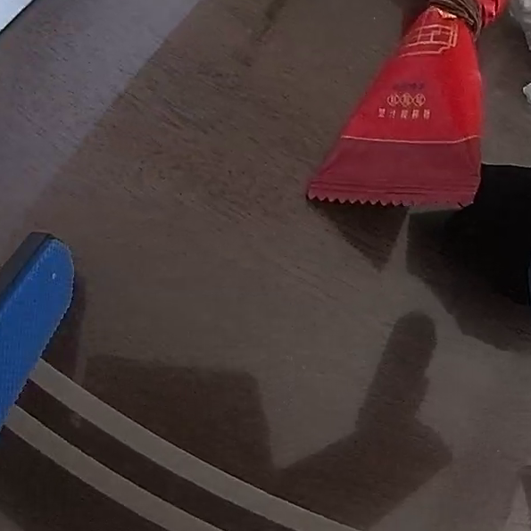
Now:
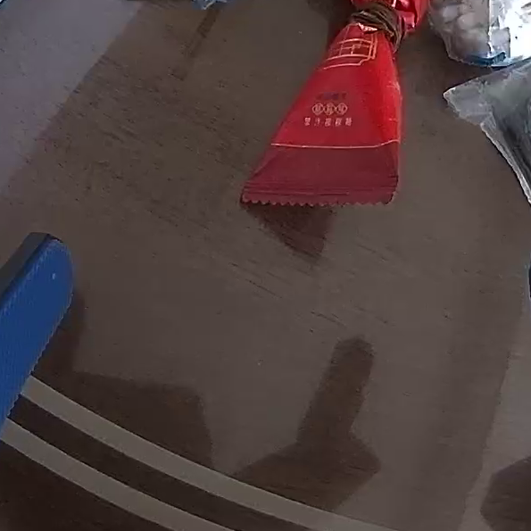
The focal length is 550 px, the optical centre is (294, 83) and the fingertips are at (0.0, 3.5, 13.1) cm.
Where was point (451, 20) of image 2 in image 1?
out of view
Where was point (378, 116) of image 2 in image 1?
[458, 109]
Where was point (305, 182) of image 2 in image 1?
[377, 179]
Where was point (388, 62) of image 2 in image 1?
[469, 52]
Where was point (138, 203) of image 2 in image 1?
[195, 195]
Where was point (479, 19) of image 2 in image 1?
out of view
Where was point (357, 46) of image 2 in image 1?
[436, 33]
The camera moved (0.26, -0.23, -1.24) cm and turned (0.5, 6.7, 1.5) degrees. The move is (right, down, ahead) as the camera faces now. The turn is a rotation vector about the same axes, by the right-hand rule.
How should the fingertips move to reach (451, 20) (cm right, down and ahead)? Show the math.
Same point in image 1: out of view, so can't triangulate
Depth by eye ≈ 20.6 cm
Right of the camera ≈ 6.1 cm
Down from the camera ≈ -2.4 cm
From the fingertips = (right, down, depth) - fingertips = (6.1, -2.4, 20.6) - (0.0, 3.5, 13.1) = (6.1, -5.9, 7.5) cm
Is that point where the fingertips would close? no
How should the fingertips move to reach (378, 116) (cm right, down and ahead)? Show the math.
Same point in image 1: (458, 109)
Lens distortion: too large to triangulate
Depth by eye ≈ 15.4 cm
Right of the camera = (x - centre x) × depth / focal length = (378 - 294) × 15.4 / 550 = 2.4 cm
Down from the camera = (y - centre y) × depth / focal length = (116 - 83) × 15.4 / 550 = 0.9 cm
From the fingertips = (right, down, depth) - fingertips = (2.4, 0.9, 15.4) - (0.0, 3.5, 13.1) = (2.4, -2.6, 2.3) cm
Is that point where the fingertips would close? no
